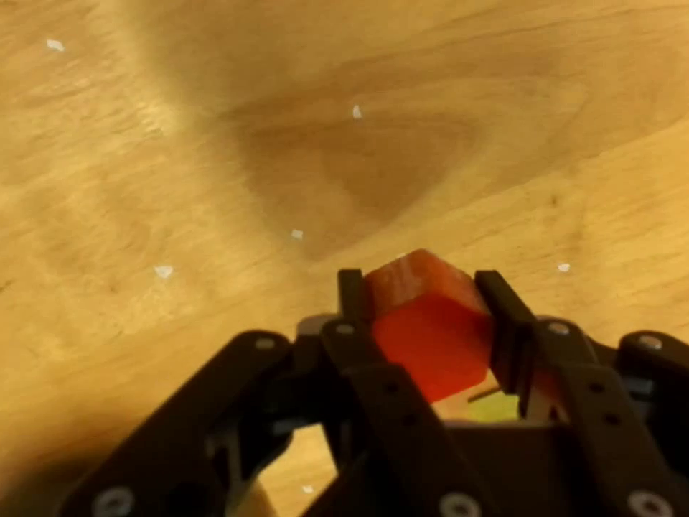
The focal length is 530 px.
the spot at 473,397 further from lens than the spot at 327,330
Yes.
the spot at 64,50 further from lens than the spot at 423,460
Yes.
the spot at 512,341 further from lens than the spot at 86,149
No.
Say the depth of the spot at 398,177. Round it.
Roughly 24 cm.
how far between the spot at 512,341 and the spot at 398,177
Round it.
Roughly 12 cm.
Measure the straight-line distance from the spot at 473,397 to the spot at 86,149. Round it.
Roughly 23 cm.
